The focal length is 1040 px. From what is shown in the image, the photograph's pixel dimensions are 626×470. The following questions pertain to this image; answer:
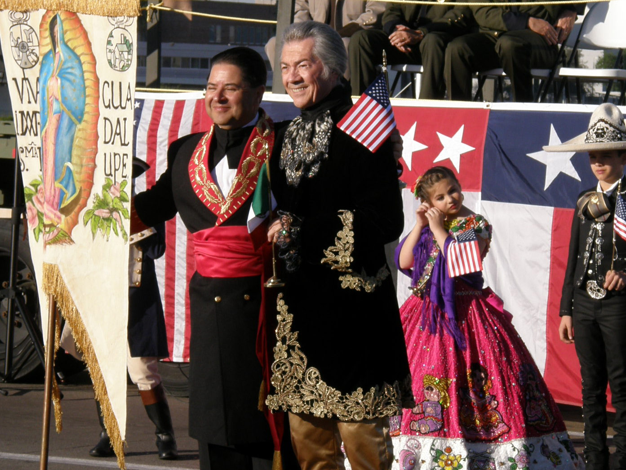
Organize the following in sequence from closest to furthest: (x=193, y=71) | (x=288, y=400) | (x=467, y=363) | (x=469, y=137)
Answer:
(x=288, y=400)
(x=467, y=363)
(x=469, y=137)
(x=193, y=71)

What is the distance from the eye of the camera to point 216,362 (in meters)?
3.36

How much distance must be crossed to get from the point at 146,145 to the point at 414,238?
9.35 ft

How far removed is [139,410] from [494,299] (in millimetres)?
2781

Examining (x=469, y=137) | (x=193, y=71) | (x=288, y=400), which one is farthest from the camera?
(x=193, y=71)

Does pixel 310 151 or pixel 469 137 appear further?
pixel 469 137

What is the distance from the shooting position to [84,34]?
12.0 ft

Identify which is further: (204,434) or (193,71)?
(193,71)

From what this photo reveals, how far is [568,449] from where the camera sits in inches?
210

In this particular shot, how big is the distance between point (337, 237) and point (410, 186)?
13.0 ft

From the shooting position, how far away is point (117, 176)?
141 inches

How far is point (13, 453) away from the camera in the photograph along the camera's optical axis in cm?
563

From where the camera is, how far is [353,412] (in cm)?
318

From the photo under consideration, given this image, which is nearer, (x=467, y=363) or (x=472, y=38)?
(x=467, y=363)

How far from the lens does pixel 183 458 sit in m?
5.64

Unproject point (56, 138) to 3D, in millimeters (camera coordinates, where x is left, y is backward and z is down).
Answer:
(919, -3707, -345)

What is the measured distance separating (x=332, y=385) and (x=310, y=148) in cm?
73

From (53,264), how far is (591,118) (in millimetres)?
2916

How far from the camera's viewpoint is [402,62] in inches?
316

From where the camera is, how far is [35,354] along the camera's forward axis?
764 centimetres

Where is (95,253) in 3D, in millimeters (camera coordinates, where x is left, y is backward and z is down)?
(766, -3630, 65)

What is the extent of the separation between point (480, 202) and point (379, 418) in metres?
3.80

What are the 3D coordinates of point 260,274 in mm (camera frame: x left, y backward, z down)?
(169, -3361, 128)
